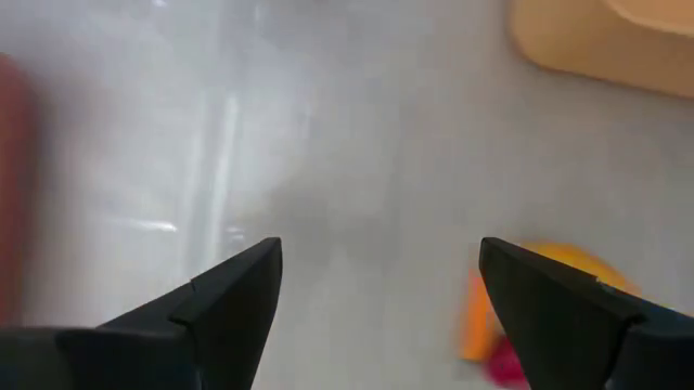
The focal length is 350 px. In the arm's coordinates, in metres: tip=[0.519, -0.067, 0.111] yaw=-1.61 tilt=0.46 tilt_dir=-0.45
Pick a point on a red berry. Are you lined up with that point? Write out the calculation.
Red berry: at (506, 364)
Spot straight below the gripper: (334, 242)
Gap right in the picture ≈ 0.099 m
Gap up in the picture ≈ -0.070 m
Picture right, in the arm's axes = (cos(yaw), sin(yaw)) = (cos(-1.61), sin(-1.61)) = (-0.039, -0.999)
Picture up, in the arm's axes = (-sin(yaw), cos(yaw)) = (0.999, -0.039)
Move = gap right × picture right + gap up × picture up = 0.099 × (-0.039, -0.999) + (-0.070) × (0.999, -0.039) = (-0.074, -0.096) m
Goal = tip + move = (0.519, -0.067) + (-0.074, -0.096) = (0.445, -0.163) m
Length of the move = √((-0.074)² + (-0.096)²) = 0.121 m
Lined up (within 0.02 m)? 0.121 ≥ 0.02, so no
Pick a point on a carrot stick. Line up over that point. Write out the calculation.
Carrot stick: at (474, 317)
Spot straight below the gripper: (334, 242)
Gap right in the picture ≈ 0.086 m
Gap up in the picture ≈ -0.047 m
Picture right, in the arm's axes = (cos(yaw), sin(yaw)) = (cos(-1.61), sin(-1.61)) = (-0.039, -0.999)
Picture up, in the arm's axes = (-sin(yaw), cos(yaw)) = (0.999, -0.039)
Move = gap right × picture right + gap up × picture up = 0.086 × (-0.039, -0.999) + (-0.047) × (0.999, -0.039) = (-0.050, -0.084) m
Goal = tip + move = (0.519, -0.067) + (-0.050, -0.084) = (0.469, -0.151) m
Length of the move = √((-0.050)² + (-0.084)²) = 0.098 m
Already lined up (within 0.02 m)? 0.098 ≥ 0.02, so no
